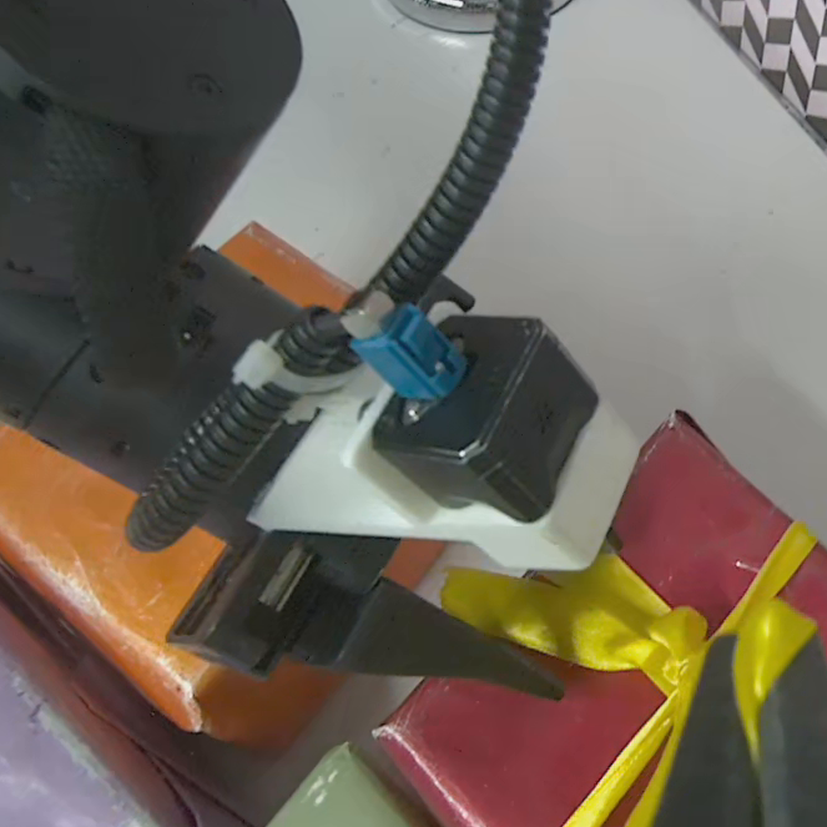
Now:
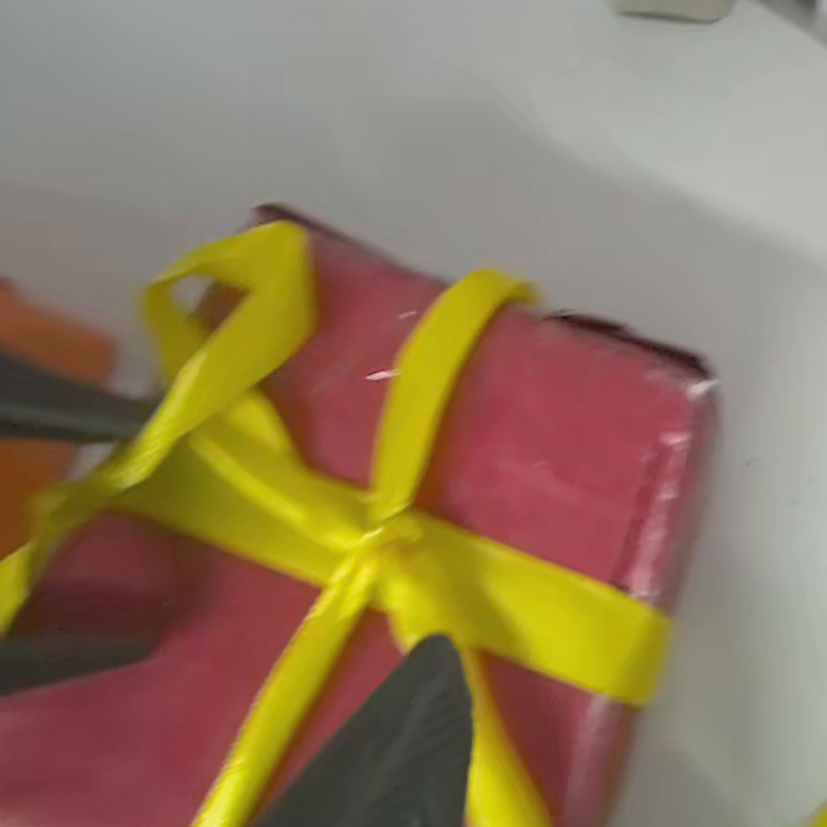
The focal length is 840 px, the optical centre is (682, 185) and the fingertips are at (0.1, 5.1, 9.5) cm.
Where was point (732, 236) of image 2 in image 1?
out of view
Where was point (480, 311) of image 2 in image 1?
[807, 547]
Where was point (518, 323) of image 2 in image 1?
out of view
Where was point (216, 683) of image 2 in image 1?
[589, 736]
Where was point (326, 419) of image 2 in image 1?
[691, 580]
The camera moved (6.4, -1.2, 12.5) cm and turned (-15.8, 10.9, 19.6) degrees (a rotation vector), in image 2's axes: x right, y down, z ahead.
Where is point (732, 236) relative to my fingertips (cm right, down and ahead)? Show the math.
Match in image 1: out of view, so can't triangulate
Depth ~ 32.5 cm
Right of the camera ~ 1.9 cm
Down from the camera ~ 1.8 cm
From the fingertips = (right, down, depth) - fingertips = (1.9, 1.8, 32.5) - (0.1, 5.1, 9.5) = (1.8, -3.3, 23.0) cm
Between the fingers? no
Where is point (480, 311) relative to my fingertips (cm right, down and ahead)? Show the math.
Match in image 1: (807, 547)
Lens distortion: small
With the camera's turn undone = (807, 547) rotated by (15.8, -10.9, -19.6) degrees = (712, 265)
Parallax in x = 712 - 480 = 232 px
Pixels from centre = 712 - 682 = 30 px
Depth = (focal length * move right - pixels from centre * move ahead) / parallax = (840 * 6.4 - 30 * 12.5) / 232 = (5376 - 375) / 232 = 5001 / 232 = 21.6 cm
Right of the camera ~ -5.2 cm
Down from the camera ~ 3.0 cm
From the fingertips = (right, down, depth) - fingertips = (-5.2, 3.0, 21.6) - (0.1, 5.1, 9.5) = (-5.3, -2.1, 12.1) cm
Between the fingers? no
